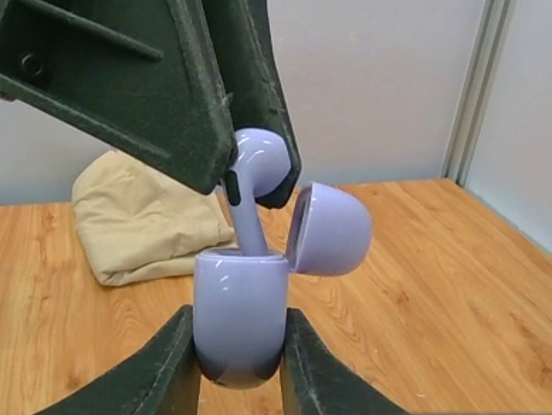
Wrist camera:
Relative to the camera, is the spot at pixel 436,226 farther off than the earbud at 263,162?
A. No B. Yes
B
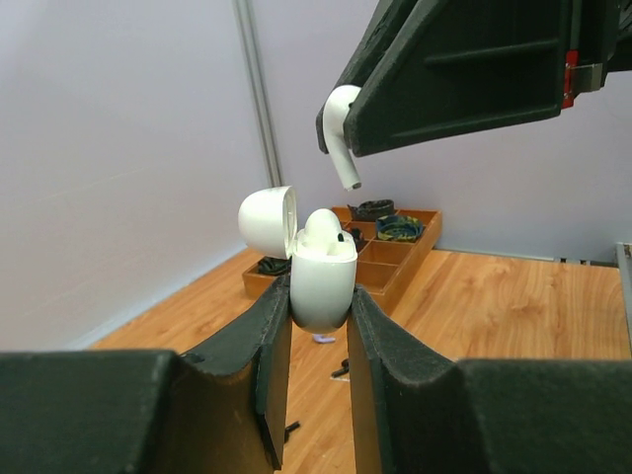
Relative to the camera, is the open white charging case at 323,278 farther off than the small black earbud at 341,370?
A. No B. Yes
A
